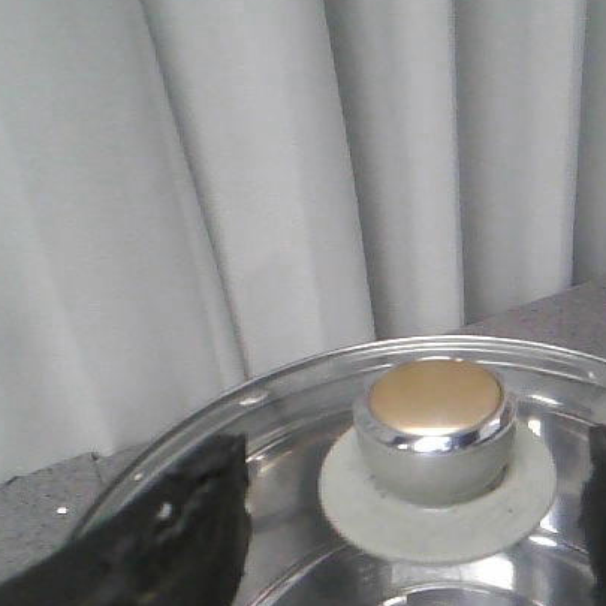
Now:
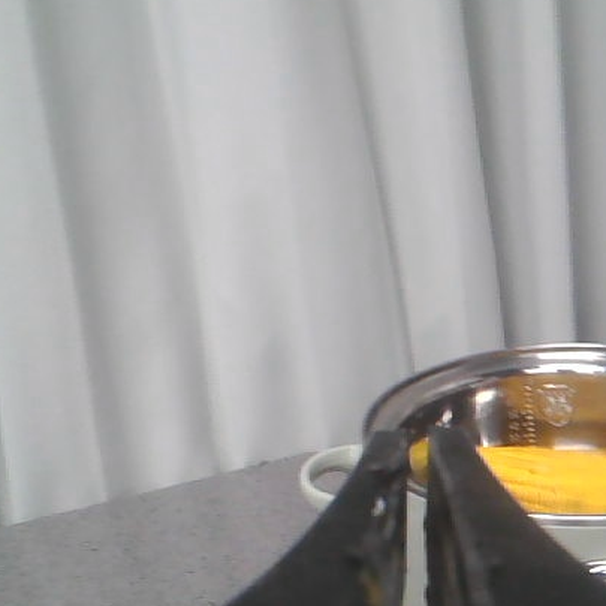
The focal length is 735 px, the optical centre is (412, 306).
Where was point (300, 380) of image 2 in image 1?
[53, 348]
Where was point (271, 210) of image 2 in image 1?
out of view
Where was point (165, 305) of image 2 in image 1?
out of view
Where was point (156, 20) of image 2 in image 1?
out of view
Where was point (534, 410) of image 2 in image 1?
hidden
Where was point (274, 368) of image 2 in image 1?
[7, 334]
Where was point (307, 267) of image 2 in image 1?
[33, 181]
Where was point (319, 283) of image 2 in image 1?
[59, 206]
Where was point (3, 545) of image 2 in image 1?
out of view
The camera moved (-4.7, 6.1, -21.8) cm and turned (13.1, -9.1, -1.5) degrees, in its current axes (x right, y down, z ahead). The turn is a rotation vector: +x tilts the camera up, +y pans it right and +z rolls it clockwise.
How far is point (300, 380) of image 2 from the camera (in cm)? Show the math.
Same point in image 1: (53, 348)
Lens distortion: small
With the camera's turn undone = (53, 348) rotated by (-13.1, 9.1, 1.5) degrees = (175, 506)
Disparity in y = 506 - 380 = 126 px
Pixels from centre = 506 - 306 = 200 px
Depth = (focal length * move down - pixels from centre * move ahead) / disparity = (735 * 6.1 - 200 * (-21.8)) / 126 = (4483.5 - (-4360)) / 126 = 8843.5 / 126 = 70.2 cm
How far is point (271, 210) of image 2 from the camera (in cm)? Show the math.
Same point in image 1: out of view, so can't triangulate
Depth by eye ~ 65.0 cm
